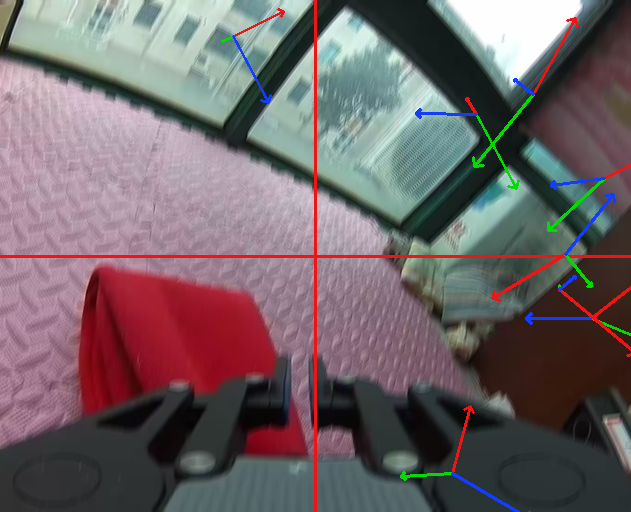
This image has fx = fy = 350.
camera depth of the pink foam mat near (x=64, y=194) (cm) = 31.5
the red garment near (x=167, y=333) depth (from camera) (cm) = 21.6
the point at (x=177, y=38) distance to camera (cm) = 55.6
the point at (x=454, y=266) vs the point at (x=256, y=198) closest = point at (x=256, y=198)
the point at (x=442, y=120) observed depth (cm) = 84.4
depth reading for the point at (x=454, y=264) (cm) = 120.9
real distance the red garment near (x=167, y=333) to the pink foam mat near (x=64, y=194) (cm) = 24.4
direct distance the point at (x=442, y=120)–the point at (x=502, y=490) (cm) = 94.9
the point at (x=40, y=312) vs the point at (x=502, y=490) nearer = point at (x=502, y=490)
